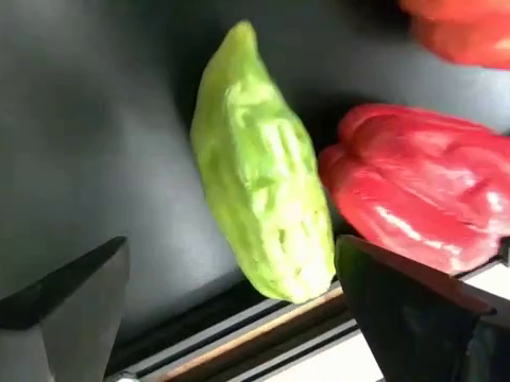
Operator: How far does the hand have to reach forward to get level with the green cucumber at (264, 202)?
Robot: ~2.3 centimetres
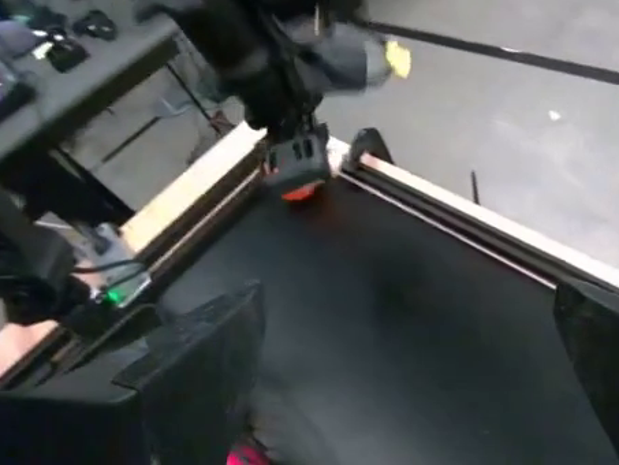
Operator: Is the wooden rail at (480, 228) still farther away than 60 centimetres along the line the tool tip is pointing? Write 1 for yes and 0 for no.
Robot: 0
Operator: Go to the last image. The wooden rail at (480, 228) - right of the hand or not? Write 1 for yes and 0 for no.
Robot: 1
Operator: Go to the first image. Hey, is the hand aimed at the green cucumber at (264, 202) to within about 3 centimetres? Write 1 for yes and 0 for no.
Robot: 1
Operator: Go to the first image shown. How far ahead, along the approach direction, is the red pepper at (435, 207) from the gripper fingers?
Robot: ~3.5 centimetres
